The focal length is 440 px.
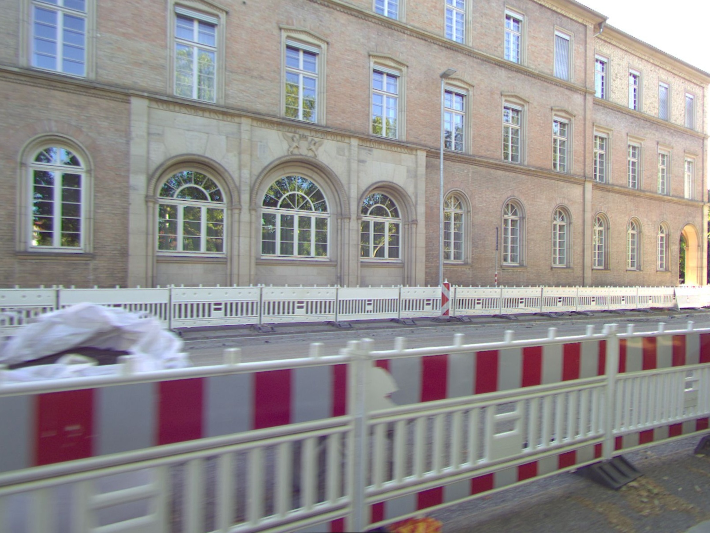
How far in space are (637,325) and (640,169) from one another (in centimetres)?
1478

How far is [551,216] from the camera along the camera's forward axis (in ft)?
69.0

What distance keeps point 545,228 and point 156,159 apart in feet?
53.2

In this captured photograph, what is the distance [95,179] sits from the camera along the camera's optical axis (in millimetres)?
11259

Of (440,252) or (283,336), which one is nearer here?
(283,336)

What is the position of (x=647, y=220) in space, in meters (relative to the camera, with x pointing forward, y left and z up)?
(24.73, -16.59, 2.49)

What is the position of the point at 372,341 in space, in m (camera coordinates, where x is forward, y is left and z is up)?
(9.75, -0.40, -1.61)

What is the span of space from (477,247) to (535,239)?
3.58 metres

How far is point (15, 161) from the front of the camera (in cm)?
1042

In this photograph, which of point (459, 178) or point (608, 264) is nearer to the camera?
point (459, 178)

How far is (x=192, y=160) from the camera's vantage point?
496 inches

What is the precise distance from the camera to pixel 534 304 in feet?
54.0

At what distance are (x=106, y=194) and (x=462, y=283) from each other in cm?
1253

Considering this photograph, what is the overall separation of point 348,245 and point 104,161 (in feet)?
24.3

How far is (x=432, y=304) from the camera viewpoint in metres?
14.1

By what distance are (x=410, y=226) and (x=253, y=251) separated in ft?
19.2

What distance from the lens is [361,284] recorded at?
1556 cm

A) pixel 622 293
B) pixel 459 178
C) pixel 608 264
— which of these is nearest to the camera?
pixel 459 178

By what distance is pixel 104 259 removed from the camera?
11.3 metres

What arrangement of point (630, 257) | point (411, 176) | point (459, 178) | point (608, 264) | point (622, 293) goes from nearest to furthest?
point (411, 176), point (459, 178), point (622, 293), point (608, 264), point (630, 257)

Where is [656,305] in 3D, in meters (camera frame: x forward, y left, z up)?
(19.76, -13.70, -1.72)

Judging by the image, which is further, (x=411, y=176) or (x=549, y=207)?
(x=549, y=207)

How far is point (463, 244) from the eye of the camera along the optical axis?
1758 cm
